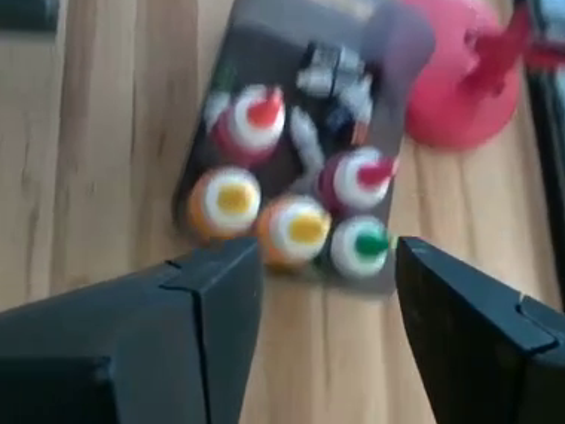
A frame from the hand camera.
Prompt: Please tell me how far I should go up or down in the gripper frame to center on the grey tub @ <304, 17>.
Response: 3.8 centimetres up.

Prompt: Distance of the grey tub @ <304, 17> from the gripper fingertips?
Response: ~28.0 centimetres.

